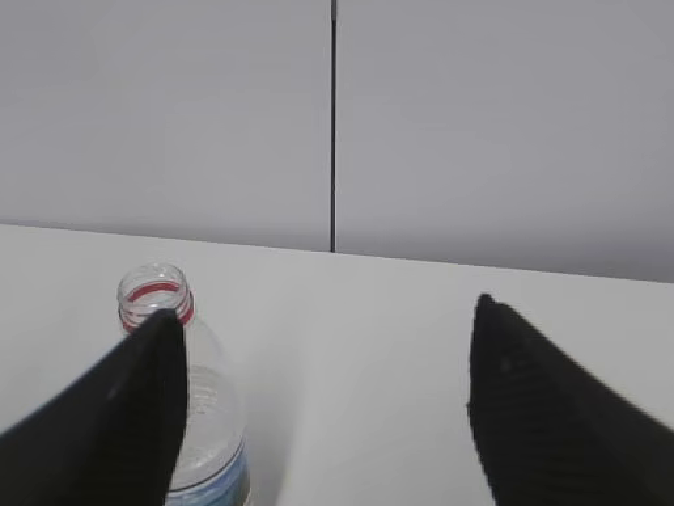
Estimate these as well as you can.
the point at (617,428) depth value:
0.080 metres
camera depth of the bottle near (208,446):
0.317 metres
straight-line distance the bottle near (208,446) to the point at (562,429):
0.257 metres
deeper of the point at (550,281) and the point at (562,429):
the point at (550,281)
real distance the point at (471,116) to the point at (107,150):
0.352 metres
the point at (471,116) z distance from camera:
0.565 metres
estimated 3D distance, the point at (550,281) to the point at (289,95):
0.306 metres
